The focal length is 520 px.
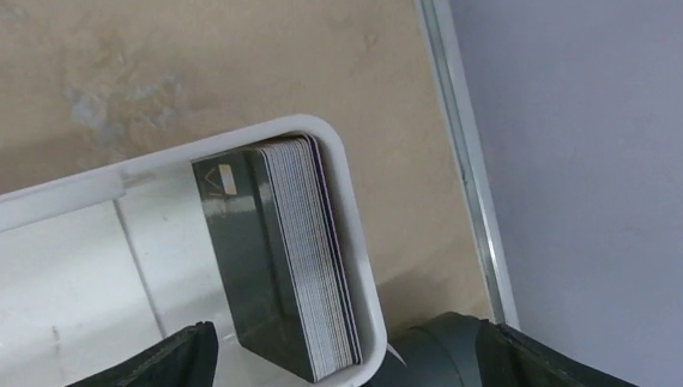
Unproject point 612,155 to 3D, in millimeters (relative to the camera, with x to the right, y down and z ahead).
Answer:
(137, -19, 259)

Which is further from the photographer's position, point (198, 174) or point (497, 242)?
point (497, 242)

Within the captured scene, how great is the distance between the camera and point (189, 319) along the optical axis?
0.694ft

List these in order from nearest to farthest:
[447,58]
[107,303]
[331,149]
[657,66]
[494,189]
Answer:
[331,149], [107,303], [657,66], [447,58], [494,189]

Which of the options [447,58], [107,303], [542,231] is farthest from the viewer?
[542,231]

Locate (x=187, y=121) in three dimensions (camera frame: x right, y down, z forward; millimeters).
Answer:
(-60, -28, 207)

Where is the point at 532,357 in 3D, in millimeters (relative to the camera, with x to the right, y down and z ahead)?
(40, 34, 106)

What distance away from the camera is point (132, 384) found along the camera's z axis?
94 mm

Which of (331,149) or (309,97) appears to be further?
(309,97)

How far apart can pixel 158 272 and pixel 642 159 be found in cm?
22.6

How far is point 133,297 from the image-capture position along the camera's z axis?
0.658 ft

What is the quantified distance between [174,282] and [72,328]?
0.039m

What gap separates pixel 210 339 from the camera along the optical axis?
5.60 inches

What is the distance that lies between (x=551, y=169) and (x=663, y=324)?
10.0 centimetres

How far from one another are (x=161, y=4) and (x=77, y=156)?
0.212ft

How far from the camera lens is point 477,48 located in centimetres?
30.1

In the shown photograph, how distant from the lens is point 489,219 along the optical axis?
31.7 centimetres

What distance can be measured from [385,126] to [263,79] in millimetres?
64

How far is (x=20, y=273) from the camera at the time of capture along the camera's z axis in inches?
7.15

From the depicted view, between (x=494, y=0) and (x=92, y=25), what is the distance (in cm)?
19.8

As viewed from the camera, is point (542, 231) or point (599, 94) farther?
point (542, 231)

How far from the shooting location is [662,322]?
26.5 centimetres

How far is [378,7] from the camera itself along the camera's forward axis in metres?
0.245
